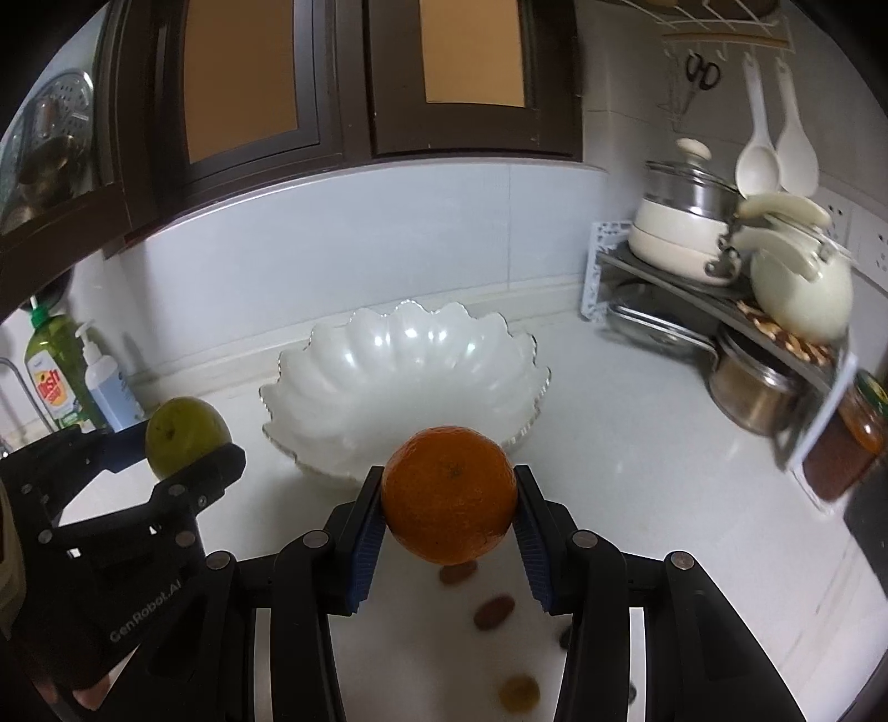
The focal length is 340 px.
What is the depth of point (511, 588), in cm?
21.7
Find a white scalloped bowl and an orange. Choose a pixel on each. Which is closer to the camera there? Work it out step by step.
White scalloped bowl: pixel (368, 382), depth ~ 41.0 cm
Orange: pixel (448, 485), depth ~ 9.2 cm
Compare the depths: 9.2 < 41.0
Closer to the camera: orange
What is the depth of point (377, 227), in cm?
40.1
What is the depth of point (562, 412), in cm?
36.7
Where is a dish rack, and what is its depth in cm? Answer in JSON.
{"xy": [611, 259], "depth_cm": 42.1}
